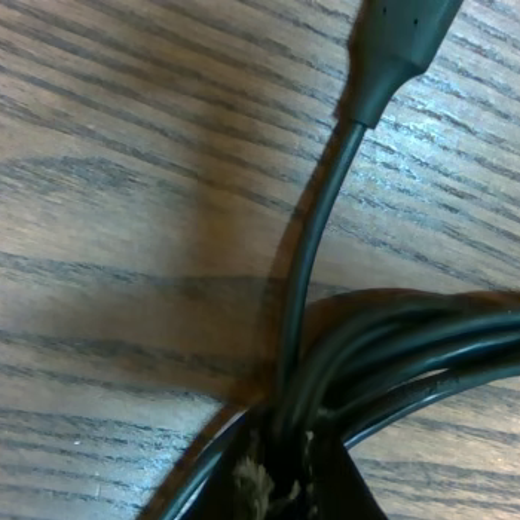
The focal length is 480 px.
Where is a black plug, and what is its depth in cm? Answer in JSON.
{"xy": [403, 27], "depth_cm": 8.5}
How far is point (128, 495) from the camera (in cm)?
10.6
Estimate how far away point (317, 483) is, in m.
0.066
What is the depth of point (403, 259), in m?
0.099
